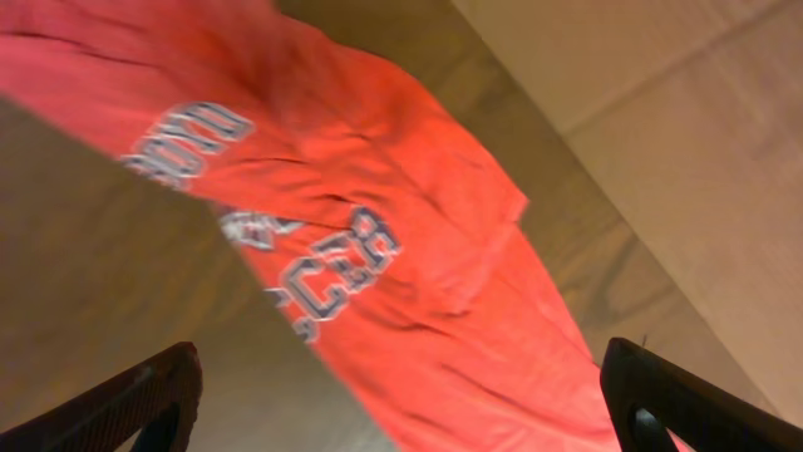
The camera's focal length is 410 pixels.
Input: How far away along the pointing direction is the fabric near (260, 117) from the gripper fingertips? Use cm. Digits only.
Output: 25.7
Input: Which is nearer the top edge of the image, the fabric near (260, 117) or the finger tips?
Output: the fabric near (260, 117)
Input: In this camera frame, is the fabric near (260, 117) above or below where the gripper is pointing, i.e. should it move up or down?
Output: up
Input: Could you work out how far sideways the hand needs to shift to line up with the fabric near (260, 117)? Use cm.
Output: left: 11.1
